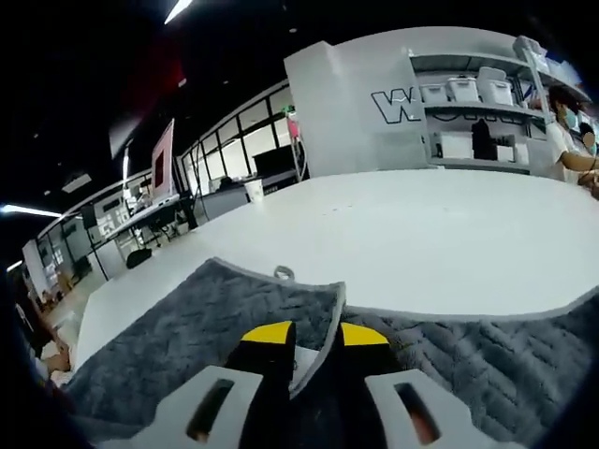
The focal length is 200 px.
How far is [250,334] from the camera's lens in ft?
0.29

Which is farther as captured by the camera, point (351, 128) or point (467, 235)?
point (351, 128)

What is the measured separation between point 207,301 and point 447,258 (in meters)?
0.27

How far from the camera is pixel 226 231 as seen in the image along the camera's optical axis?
44.1cm

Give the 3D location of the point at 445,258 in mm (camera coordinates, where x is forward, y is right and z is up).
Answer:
(194, 160, -31)

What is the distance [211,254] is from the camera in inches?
12.86

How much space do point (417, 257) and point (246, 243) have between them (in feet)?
0.92

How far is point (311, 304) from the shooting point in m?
0.15

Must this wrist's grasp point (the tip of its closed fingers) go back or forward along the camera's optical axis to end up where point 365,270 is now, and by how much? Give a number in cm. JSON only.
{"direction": "forward", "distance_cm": 8.2}

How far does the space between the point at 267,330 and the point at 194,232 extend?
525 millimetres

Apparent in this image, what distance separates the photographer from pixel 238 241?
36.2cm

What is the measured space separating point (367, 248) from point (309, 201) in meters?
0.34

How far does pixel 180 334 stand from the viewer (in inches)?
5.11

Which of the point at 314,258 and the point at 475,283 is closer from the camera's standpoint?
the point at 475,283

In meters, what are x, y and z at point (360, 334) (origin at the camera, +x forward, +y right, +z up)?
(0.093, 0.027, -0.054)

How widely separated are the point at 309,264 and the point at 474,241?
0.24 m

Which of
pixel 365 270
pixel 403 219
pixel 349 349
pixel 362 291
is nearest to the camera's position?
pixel 349 349

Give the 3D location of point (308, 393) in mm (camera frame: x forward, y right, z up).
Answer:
(79, -1, -85)

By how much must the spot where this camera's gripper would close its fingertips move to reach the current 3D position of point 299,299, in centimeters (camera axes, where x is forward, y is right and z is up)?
(2.6, -2.0, 0.1)

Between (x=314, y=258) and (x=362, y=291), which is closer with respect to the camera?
(x=362, y=291)

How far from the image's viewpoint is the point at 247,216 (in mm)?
541

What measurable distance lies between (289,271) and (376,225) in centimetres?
17.4

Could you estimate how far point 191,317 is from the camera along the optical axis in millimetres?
147

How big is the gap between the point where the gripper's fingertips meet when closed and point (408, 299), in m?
0.08

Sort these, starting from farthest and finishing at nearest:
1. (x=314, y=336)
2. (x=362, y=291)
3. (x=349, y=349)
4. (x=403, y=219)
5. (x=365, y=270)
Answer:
(x=403, y=219), (x=365, y=270), (x=362, y=291), (x=314, y=336), (x=349, y=349)

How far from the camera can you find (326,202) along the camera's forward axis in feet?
1.73

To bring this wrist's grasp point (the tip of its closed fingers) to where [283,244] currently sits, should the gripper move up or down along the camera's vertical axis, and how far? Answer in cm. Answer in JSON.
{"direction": "up", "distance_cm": 3.7}
